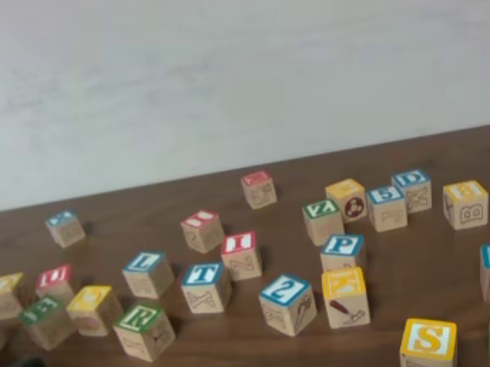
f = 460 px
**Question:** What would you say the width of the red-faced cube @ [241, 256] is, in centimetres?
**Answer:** 3.2 cm.

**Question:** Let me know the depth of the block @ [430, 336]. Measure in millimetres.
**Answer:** 277 mm.

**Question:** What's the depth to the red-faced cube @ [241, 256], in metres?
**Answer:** 0.403 m.

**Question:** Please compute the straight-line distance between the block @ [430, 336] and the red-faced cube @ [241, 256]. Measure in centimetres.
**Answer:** 18.1 cm.

